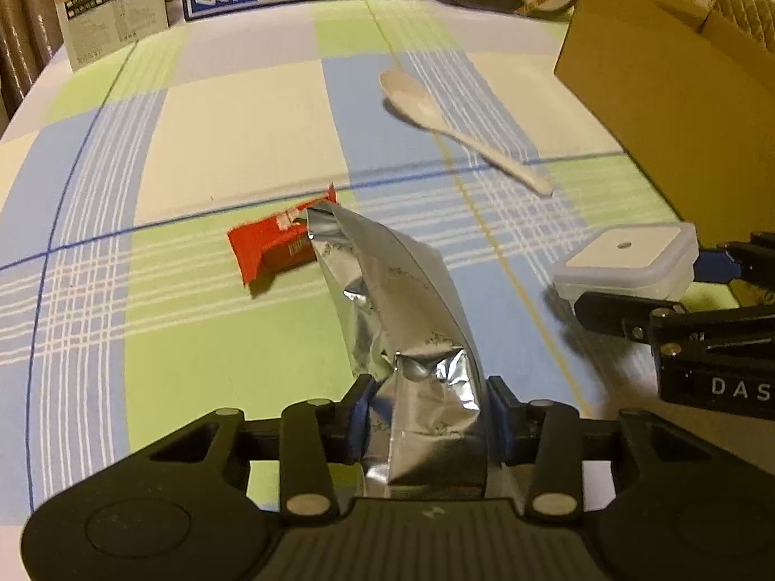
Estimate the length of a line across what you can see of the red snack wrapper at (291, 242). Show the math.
Physical span ≈ 3.0 cm
Opposite edges: (278, 212), (301, 264)
Apparent span = √((301 − 278)² + (264 − 212)²) = 57 px
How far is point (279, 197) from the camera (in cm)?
24.3
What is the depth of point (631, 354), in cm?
21.7
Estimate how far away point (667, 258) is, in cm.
16.4
